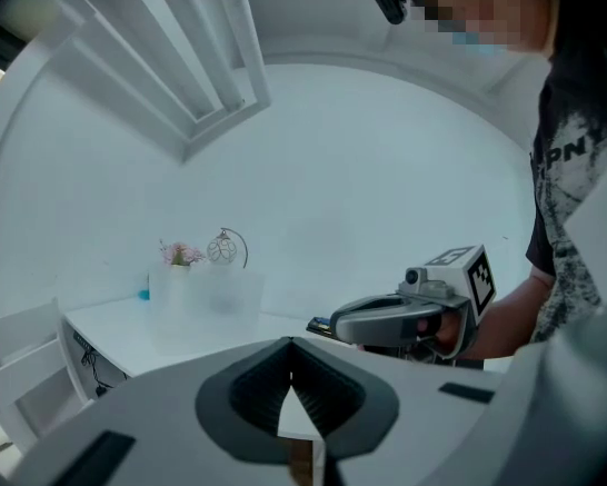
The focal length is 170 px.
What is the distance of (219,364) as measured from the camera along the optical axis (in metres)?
0.061

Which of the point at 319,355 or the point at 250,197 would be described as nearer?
the point at 319,355

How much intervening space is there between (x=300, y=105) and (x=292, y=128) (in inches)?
7.92

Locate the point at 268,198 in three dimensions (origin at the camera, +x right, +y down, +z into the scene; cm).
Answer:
(-17.8, -23.2, 84.4)

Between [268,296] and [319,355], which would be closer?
[319,355]

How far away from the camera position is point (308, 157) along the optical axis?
33.97 inches

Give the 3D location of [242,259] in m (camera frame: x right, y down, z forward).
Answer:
(-0.304, 0.083, 0.806)

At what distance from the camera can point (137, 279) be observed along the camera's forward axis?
0.610 m

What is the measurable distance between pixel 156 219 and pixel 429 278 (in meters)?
1.129

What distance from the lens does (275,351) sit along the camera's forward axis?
0.080 metres

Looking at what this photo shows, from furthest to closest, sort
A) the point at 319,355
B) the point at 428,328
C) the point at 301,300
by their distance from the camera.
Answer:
the point at 301,300
the point at 428,328
the point at 319,355

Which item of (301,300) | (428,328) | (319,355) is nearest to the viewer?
(319,355)

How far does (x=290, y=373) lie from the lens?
0.090 m

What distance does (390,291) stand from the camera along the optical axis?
80.2 cm

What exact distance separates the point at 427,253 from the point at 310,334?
744mm

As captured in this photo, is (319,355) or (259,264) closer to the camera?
(319,355)

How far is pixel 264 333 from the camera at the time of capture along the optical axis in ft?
1.974

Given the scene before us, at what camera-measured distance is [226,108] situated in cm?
89.1

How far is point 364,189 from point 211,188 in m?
0.835

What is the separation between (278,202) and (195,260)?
498 mm

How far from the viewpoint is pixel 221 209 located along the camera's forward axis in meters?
0.848

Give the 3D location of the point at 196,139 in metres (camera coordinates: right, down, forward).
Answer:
(-0.692, -0.702, 0.895)

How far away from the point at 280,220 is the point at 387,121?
2.999 feet
